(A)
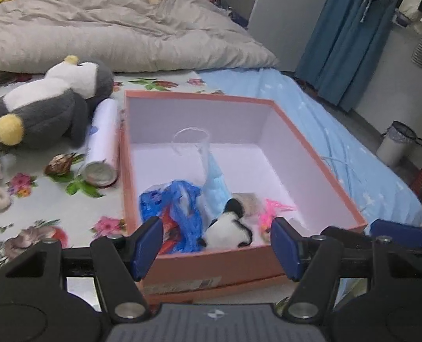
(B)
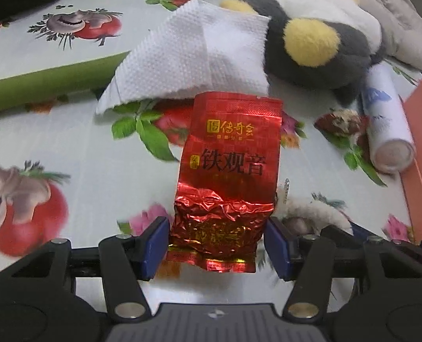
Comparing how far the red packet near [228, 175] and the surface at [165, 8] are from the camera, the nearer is the red packet near [228, 175].
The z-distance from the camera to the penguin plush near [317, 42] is 24.7 cm.
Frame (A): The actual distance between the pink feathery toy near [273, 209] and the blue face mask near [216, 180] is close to 13.2 cm.
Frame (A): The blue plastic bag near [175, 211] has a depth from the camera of 39.3 cm.
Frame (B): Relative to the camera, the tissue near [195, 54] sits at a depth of 25.7 cm.
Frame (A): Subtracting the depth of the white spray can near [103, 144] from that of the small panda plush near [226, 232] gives -12.2 cm.
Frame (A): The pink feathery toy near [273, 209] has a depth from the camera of 51.5 cm.
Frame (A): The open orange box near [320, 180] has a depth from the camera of 46.6 cm.
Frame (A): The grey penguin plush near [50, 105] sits 42.9 cm from the camera.
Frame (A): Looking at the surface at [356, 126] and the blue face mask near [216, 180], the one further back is the surface at [356, 126].
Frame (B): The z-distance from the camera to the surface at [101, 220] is 19.5 cm.
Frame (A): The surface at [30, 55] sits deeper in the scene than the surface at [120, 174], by 9.0 cm.
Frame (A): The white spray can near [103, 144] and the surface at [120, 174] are 6.3 cm apart.
